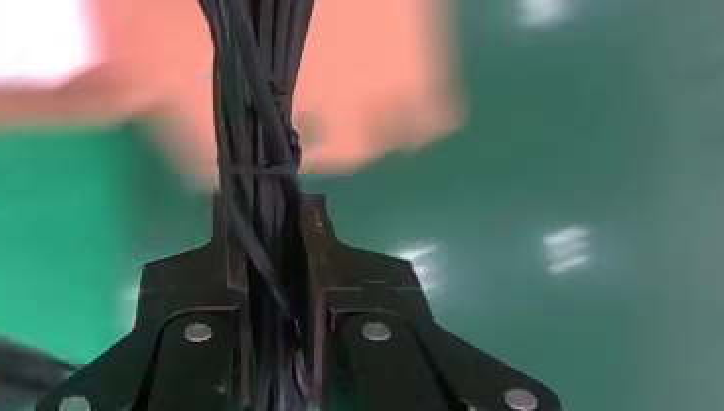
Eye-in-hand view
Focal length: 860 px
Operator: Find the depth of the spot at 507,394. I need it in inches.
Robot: 4.3 inches
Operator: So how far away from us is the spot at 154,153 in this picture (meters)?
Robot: 0.469 meters
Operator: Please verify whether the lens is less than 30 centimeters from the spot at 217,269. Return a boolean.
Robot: true
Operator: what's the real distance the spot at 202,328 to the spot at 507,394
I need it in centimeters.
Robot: 4.0 centimeters
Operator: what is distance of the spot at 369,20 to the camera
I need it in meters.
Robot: 0.494 meters
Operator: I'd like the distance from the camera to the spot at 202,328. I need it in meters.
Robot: 0.115 meters
